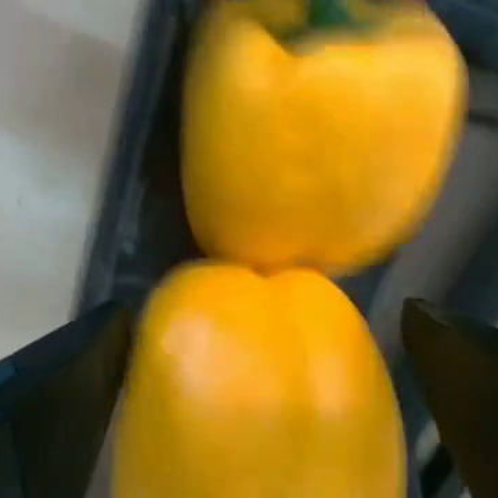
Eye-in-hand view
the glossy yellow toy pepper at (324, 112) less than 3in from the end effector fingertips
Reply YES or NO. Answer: YES
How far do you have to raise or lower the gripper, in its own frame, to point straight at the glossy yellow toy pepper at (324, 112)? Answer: 1.9in up
